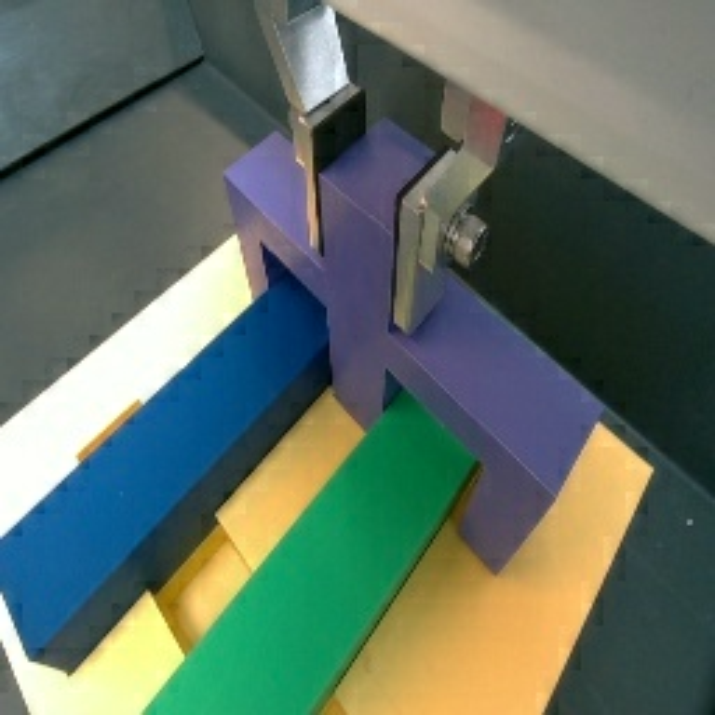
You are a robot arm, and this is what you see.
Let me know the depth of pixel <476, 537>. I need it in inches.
about 6.8 in
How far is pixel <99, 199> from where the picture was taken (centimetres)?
about 35.1 cm
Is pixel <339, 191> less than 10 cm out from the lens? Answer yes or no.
no
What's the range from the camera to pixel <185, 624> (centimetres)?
about 18.8 cm
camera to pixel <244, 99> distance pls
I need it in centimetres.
about 41.8 cm
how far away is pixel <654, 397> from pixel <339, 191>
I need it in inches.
about 8.3 in
